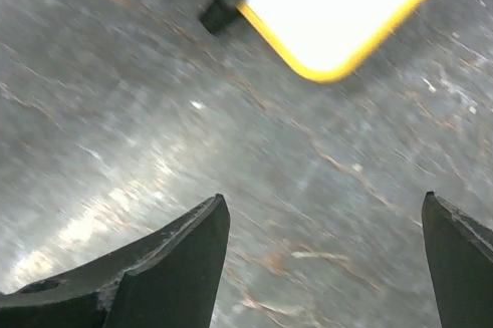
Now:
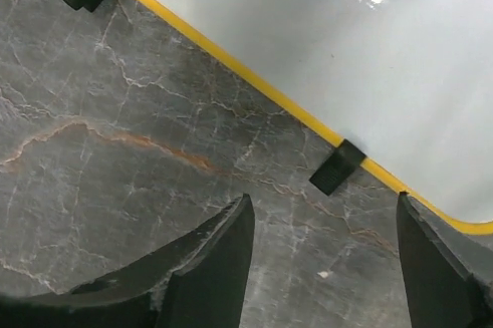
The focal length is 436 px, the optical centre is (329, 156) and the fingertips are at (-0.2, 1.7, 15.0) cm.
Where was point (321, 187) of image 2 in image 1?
[209, 27]
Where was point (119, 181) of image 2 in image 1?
out of view
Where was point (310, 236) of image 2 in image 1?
[192, 72]
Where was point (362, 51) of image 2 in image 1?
out of view
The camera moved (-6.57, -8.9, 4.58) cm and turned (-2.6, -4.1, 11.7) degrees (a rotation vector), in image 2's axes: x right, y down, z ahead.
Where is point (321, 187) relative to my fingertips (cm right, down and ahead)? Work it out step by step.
Match in image 1: (209, 27)
Lens distortion: small
Without the rotation = (209, 27) rotated by (2.6, 4.1, -11.7) degrees = (215, 32)
Disparity in y = 32 − 187 = -155 px
Pixels from centre = 32 − 156 = -124 px
Depth = (focal length × move down − pixels from centre × move ahead) / disparity = (436 × (-8.9) − (-124) × 4.58) / (-155) = (-3880.4 − (-567.92)) / (-155) = -3312.48 / (-155) = 21.4 cm
Right of the camera = (x − centre x) × depth / focal length = (321 − 329) × 21.4 / 436 = -0.4 cm
Down from the camera = (y − centre y) × depth / focal length = (187 − 156) × 21.4 / 436 = 1.5 cm
From the fingertips = (right, down, depth) − fingertips = (-0.4, 1.5, 21.4) − (-0.2, 1.7, 15.0) = (-0.2, -0.2, 6.4) cm
Is that point where the fingertips would close? no
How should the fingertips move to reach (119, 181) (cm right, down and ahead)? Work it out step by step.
Match in image 1: out of view, so can't triangulate
Estimated depth ≈ 22.3 cm
Right of the camera = (x − centre x) × depth / focal length = (119 − 329) × 22.3 / 436 = -10.7 cm
Down from the camera = (y − centre y) × depth / focal length = (181 − 156) × 22.3 / 436 = 1.3 cm
From the fingertips = (right, down, depth) − fingertips = (-10.7, 1.3, 22.3) − (-0.2, 1.7, 15.0) = (-10.5, -0.4, 7.3) cm
Is that point where the fingertips would close? no
